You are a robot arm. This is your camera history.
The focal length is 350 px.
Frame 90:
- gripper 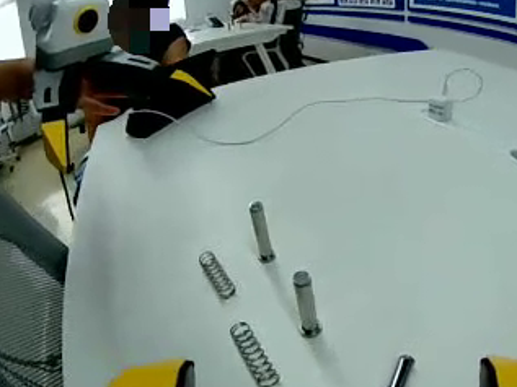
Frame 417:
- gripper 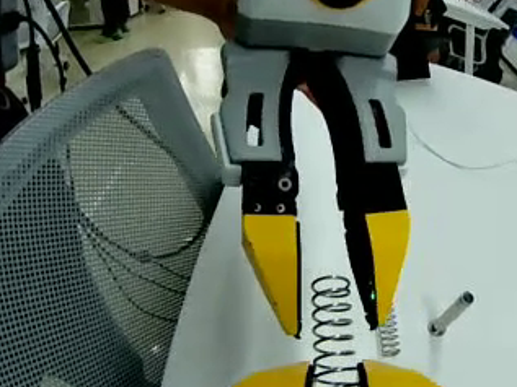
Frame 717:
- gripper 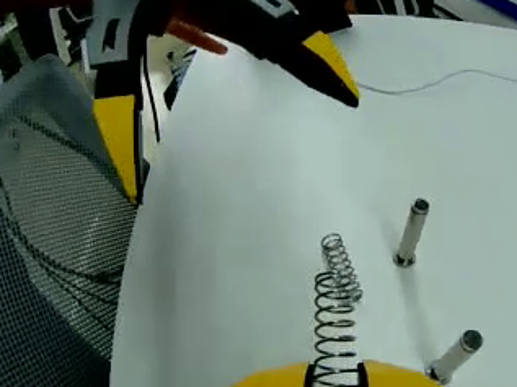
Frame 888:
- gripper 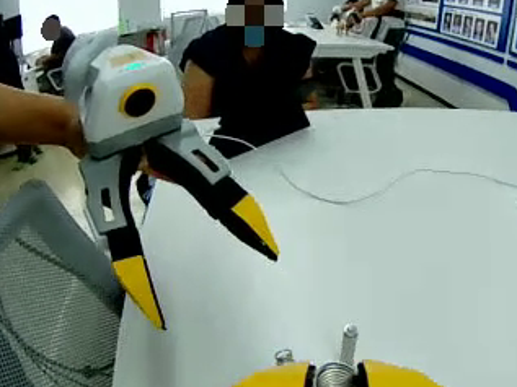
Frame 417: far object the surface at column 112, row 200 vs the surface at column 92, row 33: The surface at column 92, row 33.
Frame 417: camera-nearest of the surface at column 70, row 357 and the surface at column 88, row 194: The surface at column 70, row 357.
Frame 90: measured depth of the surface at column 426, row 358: 7.6 inches.
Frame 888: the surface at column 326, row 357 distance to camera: 11.0 inches.
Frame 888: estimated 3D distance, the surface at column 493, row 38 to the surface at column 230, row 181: 125.8 inches.
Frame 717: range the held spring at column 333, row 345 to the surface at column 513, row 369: 4.8 inches.
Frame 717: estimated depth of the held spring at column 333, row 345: 7.7 inches.
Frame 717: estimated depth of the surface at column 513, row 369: 6.1 inches.
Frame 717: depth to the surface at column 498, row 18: 96.5 inches.
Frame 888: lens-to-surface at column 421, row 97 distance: 142.4 inches.
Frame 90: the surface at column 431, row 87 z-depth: 26.4 inches.
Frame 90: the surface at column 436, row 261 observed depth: 10.4 inches.
